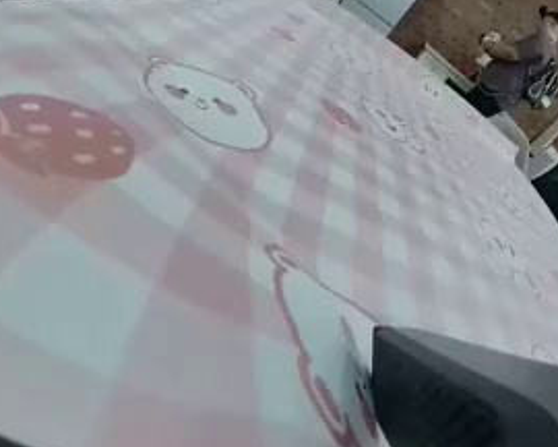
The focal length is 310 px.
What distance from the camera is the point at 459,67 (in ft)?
8.525

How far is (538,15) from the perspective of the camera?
76.98 inches

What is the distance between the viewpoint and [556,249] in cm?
35.5

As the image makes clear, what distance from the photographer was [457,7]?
2.267m

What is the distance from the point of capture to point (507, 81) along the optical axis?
1.715 m

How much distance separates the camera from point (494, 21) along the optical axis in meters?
2.189

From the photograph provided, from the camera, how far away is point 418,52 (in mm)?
2688

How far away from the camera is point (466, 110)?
0.583m

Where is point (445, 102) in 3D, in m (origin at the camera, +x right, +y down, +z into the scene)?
(0.347, -0.256, 0.562)

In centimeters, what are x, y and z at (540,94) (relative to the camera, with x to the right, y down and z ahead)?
(189.0, -93.1, 163.8)

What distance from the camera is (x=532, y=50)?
5.015ft

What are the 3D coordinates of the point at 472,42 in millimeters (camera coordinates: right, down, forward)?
(1895, -1833, 2407)
